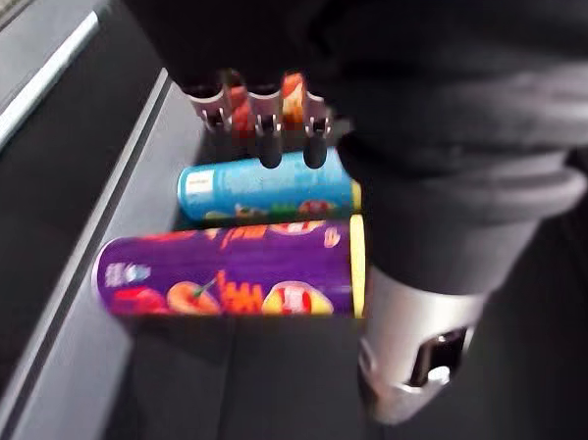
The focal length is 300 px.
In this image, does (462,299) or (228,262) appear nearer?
(462,299)

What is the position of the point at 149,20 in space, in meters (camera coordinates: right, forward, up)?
(-0.035, 0.076, 0.048)

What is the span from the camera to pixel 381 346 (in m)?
0.096

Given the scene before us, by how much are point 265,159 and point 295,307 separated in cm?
10.5

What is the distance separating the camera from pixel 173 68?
93 millimetres

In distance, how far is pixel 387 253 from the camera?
3.02 inches

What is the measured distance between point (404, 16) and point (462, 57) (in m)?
0.011

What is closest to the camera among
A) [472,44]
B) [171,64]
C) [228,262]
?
[472,44]

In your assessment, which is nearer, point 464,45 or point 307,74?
point 464,45

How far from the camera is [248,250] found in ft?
0.735

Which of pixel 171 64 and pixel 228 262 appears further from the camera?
pixel 228 262

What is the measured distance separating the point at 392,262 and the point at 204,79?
83 mm

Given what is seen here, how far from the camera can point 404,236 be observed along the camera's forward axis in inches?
2.71

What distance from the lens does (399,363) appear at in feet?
0.306

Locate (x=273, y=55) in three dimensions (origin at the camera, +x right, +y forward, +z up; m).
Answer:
(-0.005, 0.074, 0.039)

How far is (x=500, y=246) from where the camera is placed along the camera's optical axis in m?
0.064

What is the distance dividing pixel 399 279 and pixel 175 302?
20.5 centimetres

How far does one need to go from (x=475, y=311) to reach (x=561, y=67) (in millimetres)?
60

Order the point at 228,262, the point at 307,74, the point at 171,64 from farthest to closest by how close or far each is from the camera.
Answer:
the point at 228,262, the point at 171,64, the point at 307,74

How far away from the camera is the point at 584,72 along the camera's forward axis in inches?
1.71

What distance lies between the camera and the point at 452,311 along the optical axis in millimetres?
77

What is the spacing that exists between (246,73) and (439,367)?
105 mm

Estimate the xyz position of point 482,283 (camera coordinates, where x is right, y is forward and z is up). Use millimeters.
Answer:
(46, 71, -16)
